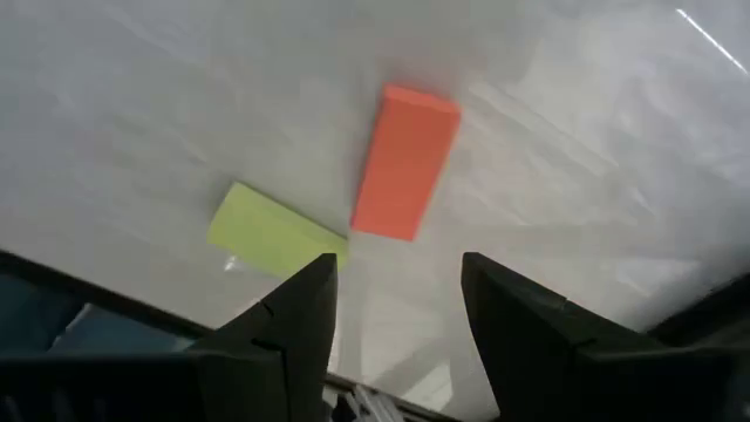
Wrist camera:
(1) After mirroring the image top-to-bottom, which would appear higher, the red-orange block at (x=404, y=162) or the yellow-green block at (x=272, y=230)?
Solution: the yellow-green block
(2) Starting above the red-orange block at (x=404, y=162), does the gripper need to move left in the image to reach the yellow-green block at (x=272, y=230)?
Solution: yes
(3) Suppose someone nudged the yellow-green block at (x=272, y=230) farther from the gripper. In the camera's view, would it shift left or right?
Solution: left
